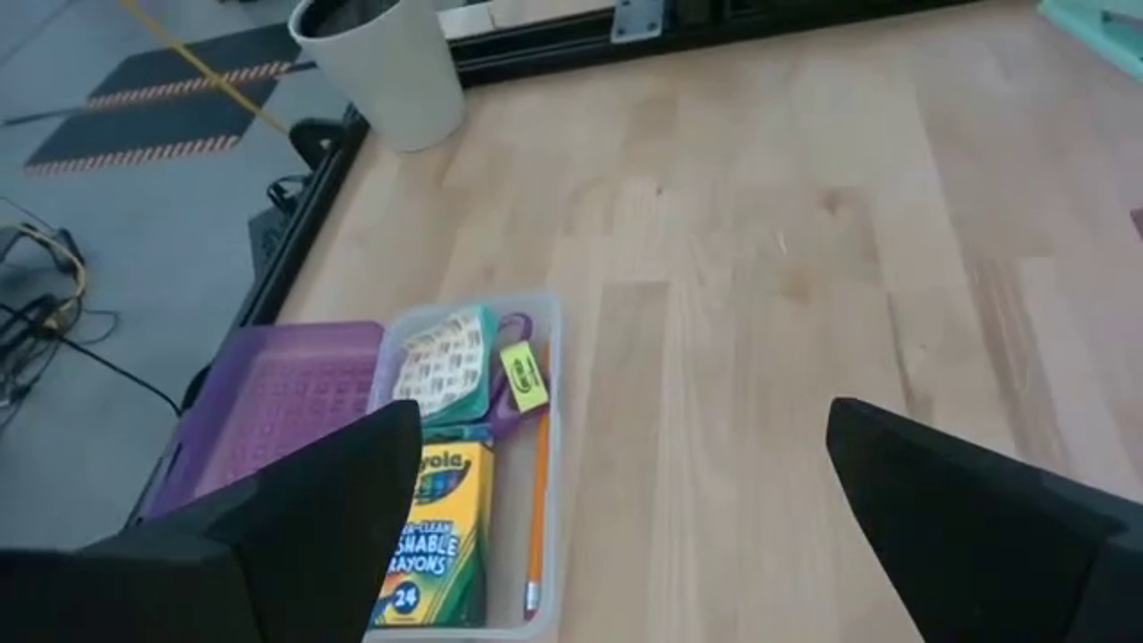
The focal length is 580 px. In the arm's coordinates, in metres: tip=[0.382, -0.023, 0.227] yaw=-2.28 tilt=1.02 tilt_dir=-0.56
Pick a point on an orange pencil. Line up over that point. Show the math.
Orange pencil: at (534, 518)
Where the gripper would land: (711, 638)
Offset right in the picture: about -0.095 m
Offset up in the picture: about 0.068 m
Picture right, in the arm's axes = (cos(yaw), sin(yaw)) = (cos(-2.28), sin(-2.28)) = (-0.651, -0.759)
Picture up, in the arm's axes = (-sin(yaw), cos(yaw)) = (0.759, -0.651)
Move = offset right * picture right + offset up * picture up = -0.095 * (-0.651, -0.759) + 0.068 * (0.759, -0.651) = (0.113, 0.028) m
Target = tip + move = (0.382, -0.023) + (0.113, 0.028) = (0.495, 0.005) m
Length of the move = sqrt(0.113^2 + 0.028^2) = 0.116 m
Lined up before the move (within 0.02 m)? 0.116 >= 0.02, so no
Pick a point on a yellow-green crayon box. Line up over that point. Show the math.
Yellow-green crayon box: at (429, 534)
Where the gripper would land: (711, 638)
Offset right in the picture: about -0.145 m
Offset up in the picture: about 0.051 m
Picture right, in the arm's axes = (cos(yaw), sin(yaw)) = (cos(-2.28), sin(-2.28)) = (-0.651, -0.759)
Picture up, in the arm's axes = (-sin(yaw), cos(yaw)) = (0.759, -0.651)
Move = offset right * picture right + offset up * picture up = -0.145 * (-0.651, -0.759) + 0.051 * (0.759, -0.651) = (0.133, 0.077) m
Target = tip + move = (0.382, -0.023) + (0.133, 0.077) = (0.515, 0.054) m
Length of the move = sqrt(0.133^2 + 0.077^2) = 0.154 m
Lined up before the move (within 0.02 m)? 0.154 >= 0.02, so no
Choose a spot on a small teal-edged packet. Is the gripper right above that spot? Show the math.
Small teal-edged packet: at (443, 363)
Where the gripper would land: (711, 638)
Offset right in the picture: about -0.153 m
Offset up in the picture: about 0.166 m
Picture right, in the arm's axes = (cos(yaw), sin(yaw)) = (cos(-2.28), sin(-2.28)) = (-0.651, -0.759)
Picture up, in the arm's axes = (-sin(yaw), cos(yaw)) = (0.759, -0.651)
Move = offset right * picture right + offset up * picture up = -0.153 * (-0.651, -0.759) + 0.166 * (0.759, -0.651) = (0.226, 0.008) m
Target = tip + move = (0.382, -0.023) + (0.226, 0.008) = (0.608, -0.015) m
Length of the move = sqrt(0.226^2 + 0.008^2) = 0.226 m
Lined up (within 0.02 m)? 0.226 >= 0.02, so no
